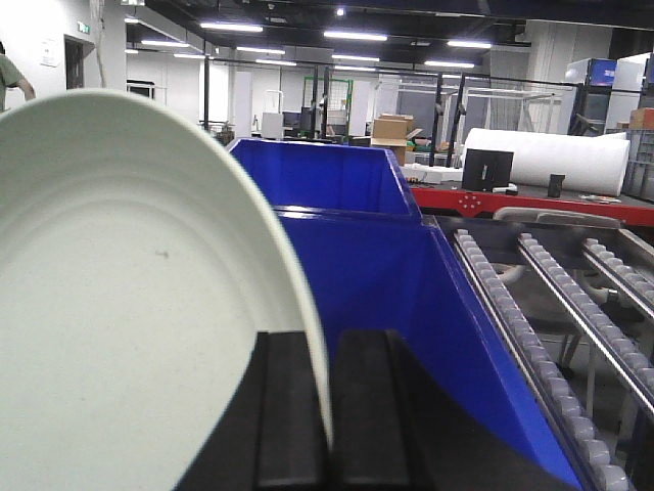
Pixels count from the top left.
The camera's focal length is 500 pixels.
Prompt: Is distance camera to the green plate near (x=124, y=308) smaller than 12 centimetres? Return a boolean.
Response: false

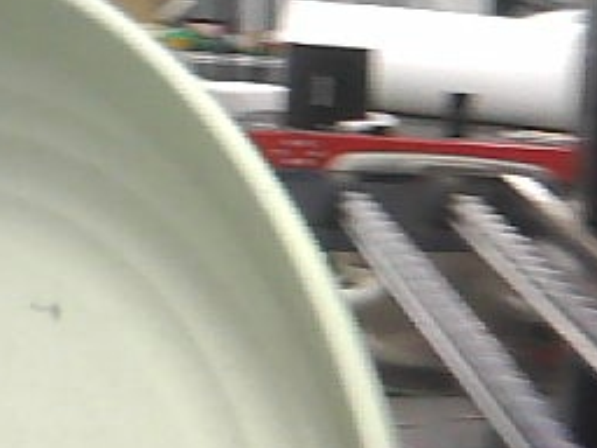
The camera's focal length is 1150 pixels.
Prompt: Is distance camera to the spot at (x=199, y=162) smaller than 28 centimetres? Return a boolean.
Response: true

